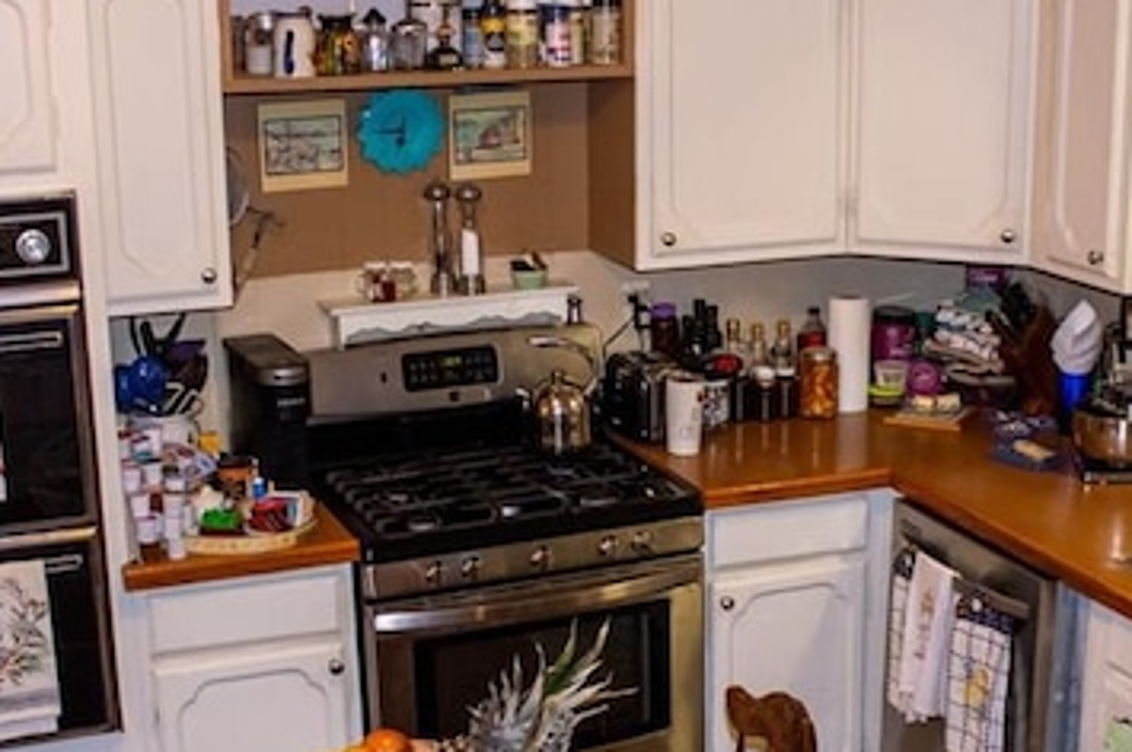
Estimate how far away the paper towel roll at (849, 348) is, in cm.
503.9
